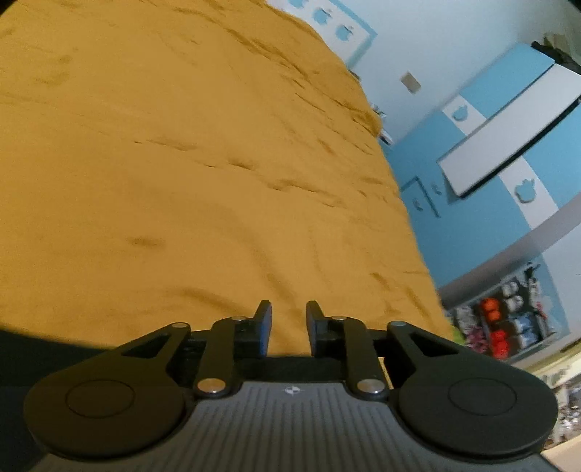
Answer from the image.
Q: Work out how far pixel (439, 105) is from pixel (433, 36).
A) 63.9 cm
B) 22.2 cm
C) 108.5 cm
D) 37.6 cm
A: A
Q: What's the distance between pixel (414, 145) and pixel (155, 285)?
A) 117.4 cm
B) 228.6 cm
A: B
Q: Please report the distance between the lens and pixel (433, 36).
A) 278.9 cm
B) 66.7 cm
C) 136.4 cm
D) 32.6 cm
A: C
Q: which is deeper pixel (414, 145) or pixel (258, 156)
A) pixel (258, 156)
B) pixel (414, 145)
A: B
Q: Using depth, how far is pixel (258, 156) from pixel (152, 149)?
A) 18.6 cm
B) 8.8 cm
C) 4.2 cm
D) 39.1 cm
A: A
